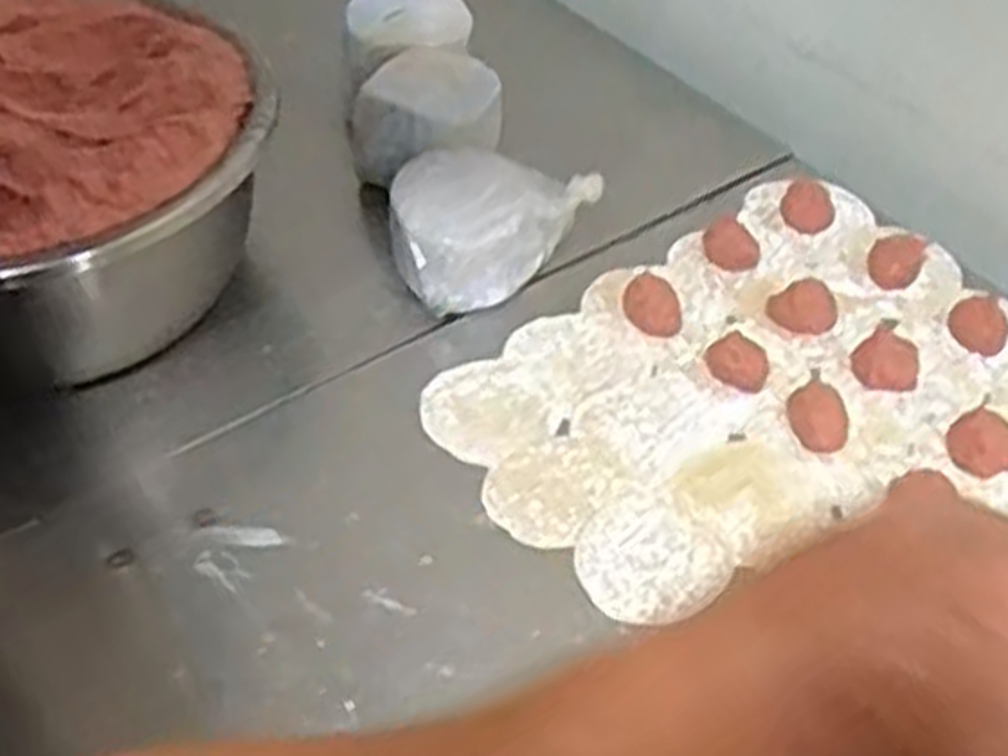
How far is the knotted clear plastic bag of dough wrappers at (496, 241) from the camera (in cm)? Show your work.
Edge pixels: (388, 193), (603, 193)
True size ~ 13.3 cm
Size in the image = 603 - 388 = 215 px
Focal length ~ 1250 px
Distance = focal length * true size / size in the image = 1250 * 13.3 / 215 = 77.3 cm
